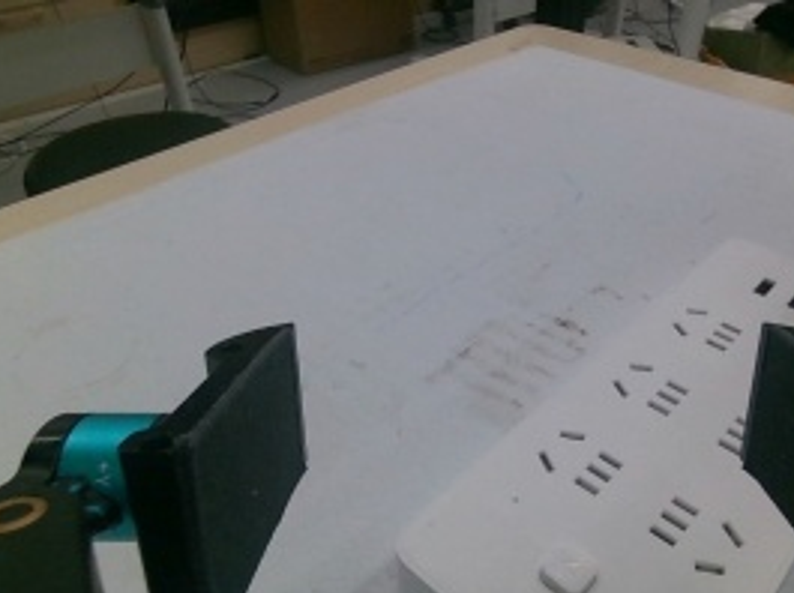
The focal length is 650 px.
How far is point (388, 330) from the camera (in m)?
0.290
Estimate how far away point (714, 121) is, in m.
0.465
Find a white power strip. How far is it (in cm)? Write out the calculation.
Location: (597, 558)
Opposite edges: (535, 414), (790, 560)
Apparent size = √((790 − 535)² + (560 − 414)²) = 294 px
Physical size ≈ 8.3 cm
Depth = focal length × physical size / apparent size = 650 × 8.3 / 294 = 18.4 cm
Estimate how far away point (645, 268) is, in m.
0.328
